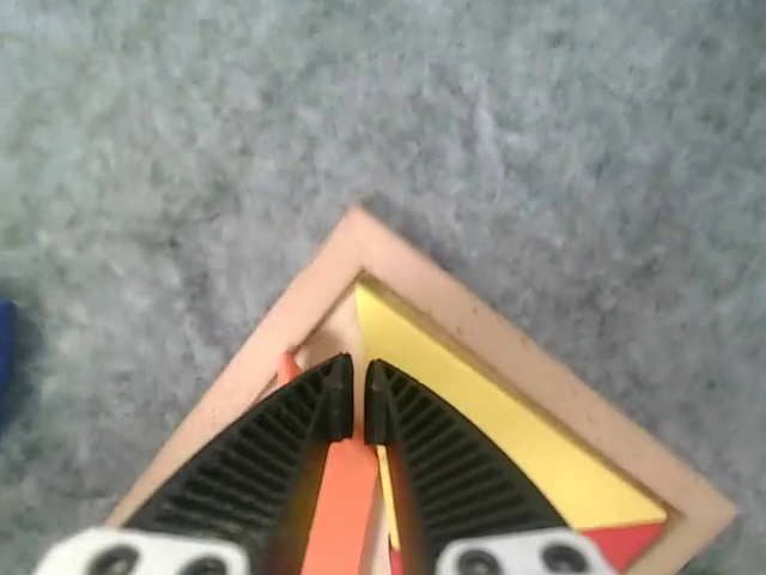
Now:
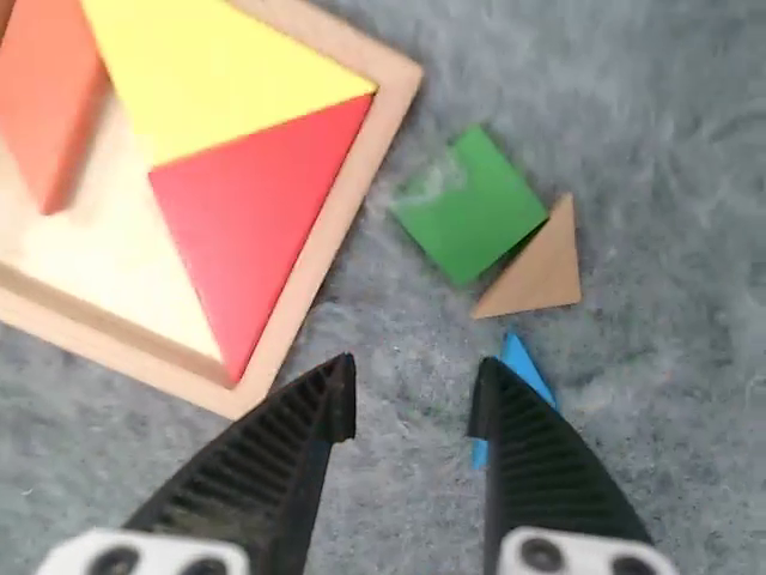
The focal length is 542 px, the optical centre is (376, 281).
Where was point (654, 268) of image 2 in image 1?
out of view
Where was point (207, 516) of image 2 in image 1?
on the gripper
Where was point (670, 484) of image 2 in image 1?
out of view
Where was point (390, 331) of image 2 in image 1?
out of view
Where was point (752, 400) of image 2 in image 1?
out of view
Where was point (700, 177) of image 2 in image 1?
out of view
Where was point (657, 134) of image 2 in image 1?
out of view
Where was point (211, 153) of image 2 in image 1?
out of view
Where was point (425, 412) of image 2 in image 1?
out of view
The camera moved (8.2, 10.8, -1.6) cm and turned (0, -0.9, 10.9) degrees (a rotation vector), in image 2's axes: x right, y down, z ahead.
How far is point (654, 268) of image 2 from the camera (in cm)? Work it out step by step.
Same point in image 1: out of view, so can't triangulate
Depth ~ 17.5 cm
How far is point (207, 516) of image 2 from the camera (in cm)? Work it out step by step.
Same point in image 1: it moves with the camera, so can't triangulate
Depth ~ 8.0 cm
